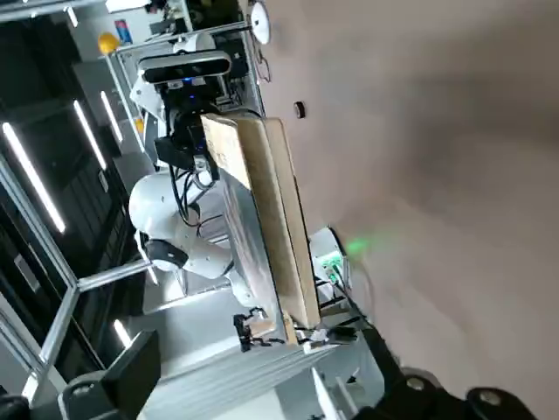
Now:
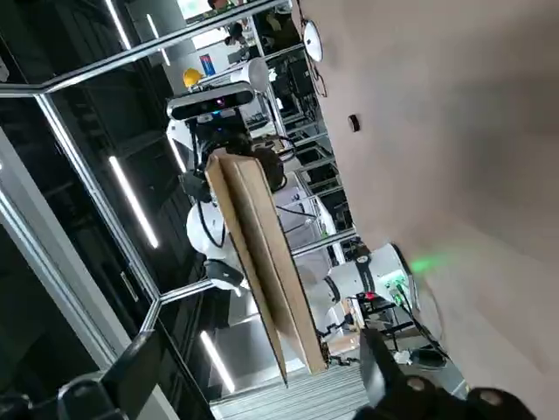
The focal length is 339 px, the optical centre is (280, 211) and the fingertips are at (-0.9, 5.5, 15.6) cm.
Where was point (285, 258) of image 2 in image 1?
[297, 219]
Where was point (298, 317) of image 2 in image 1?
[302, 277]
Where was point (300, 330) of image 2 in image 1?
[303, 289]
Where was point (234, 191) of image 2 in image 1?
[250, 150]
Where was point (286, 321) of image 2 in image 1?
[289, 283]
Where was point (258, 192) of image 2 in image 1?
[277, 151]
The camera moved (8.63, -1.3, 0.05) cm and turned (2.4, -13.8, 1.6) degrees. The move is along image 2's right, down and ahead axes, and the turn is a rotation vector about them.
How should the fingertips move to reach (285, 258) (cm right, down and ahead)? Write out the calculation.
Match in image 1: (297, 219)
Lens distortion: small
Without the rotation = (297, 219) rotated by (-2.4, 13.8, -1.6) degrees = (382, 232)
Parallax in x = 382 - 285 = 97 px
Pixels from centre = 382 - 280 = 102 px
Depth = (focal length * move right - pixels from centre * move ahead) / parallax = (339 * 8.63 - 102 * 0.05) / 97 = (2925.57 - 5.1) / 97 = 2920.47 / 97 = 30.1 cm
Right of the camera = (x - centre x) * depth / focal length = (285 - 280) * 30.1 / 339 = 0.4 cm
Down from the camera = (y - centre y) * depth / focal length = (258 - 211) * 30.1 / 339 = 4.2 cm
From the fingertips = (right, down, depth) - fingertips = (0.4, 4.2, 30.1) - (-0.9, 5.5, 15.6) = (1.3, -1.3, 14.5) cm
Between the fingers? no
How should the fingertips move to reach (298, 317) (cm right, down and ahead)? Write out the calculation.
Match in image 1: (302, 277)
Lens distortion: small
Without the rotation = (302, 277) rotated by (-2.4, 13.8, -1.6) degrees = (390, 294)
Parallax in x = 390 - 298 = 92 px
Pixels from centre = 390 - 280 = 110 px
Depth = (focal length * move right - pixels from centre * move ahead) / parallax = (339 * 8.63 - 110 * 0.05) / 92 = (2925.57 - 5.5) / 92 = 2920.07 / 92 = 31.7 cm
Right of the camera = (x - centre x) * depth / focal length = (298 - 280) * 31.7 / 339 = 1.7 cm
Down from the camera = (y - centre y) * depth / focal length = (317 - 211) * 31.7 / 339 = 9.9 cm
From the fingertips = (right, down, depth) - fingertips = (1.7, 9.9, 31.7) - (-0.9, 5.5, 15.6) = (2.6, 4.4, 16.1) cm
Between the fingers? no
